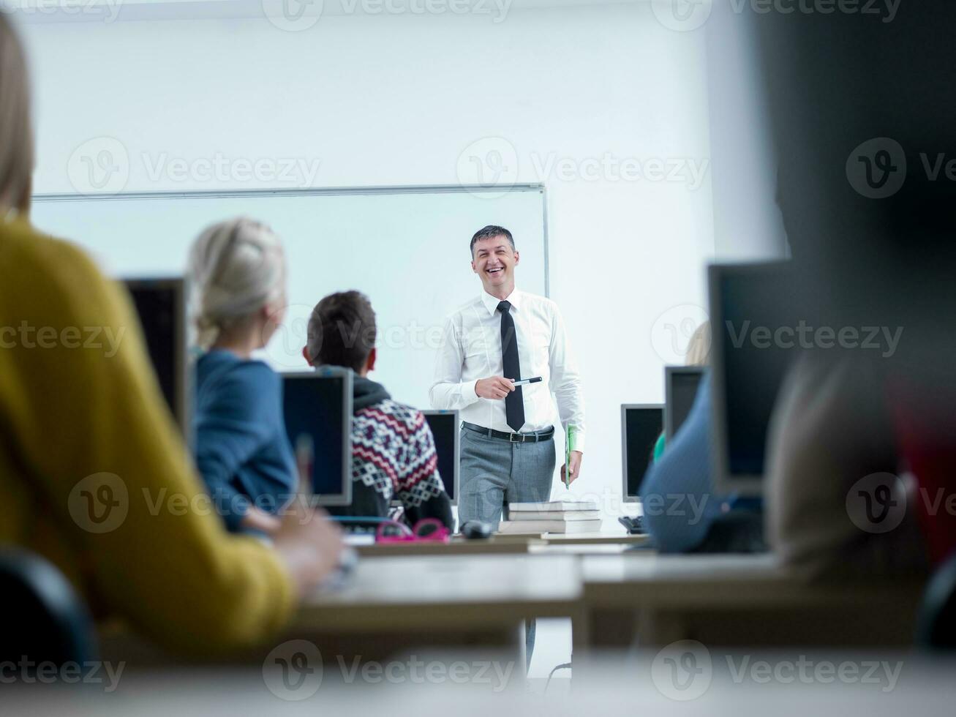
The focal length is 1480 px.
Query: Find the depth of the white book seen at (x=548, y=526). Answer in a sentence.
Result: The image puts the white book seen at (x=548, y=526) at a depth of 3.96 m.
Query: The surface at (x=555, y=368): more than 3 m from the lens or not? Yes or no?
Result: yes
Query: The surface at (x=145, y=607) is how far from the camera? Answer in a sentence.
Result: The surface at (x=145, y=607) lies at roughly 2.21 m from the camera.
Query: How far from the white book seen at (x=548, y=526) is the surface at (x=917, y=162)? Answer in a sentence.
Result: The real-world distance between the surface at (x=917, y=162) and the white book seen at (x=548, y=526) is approximately 1.84 m.
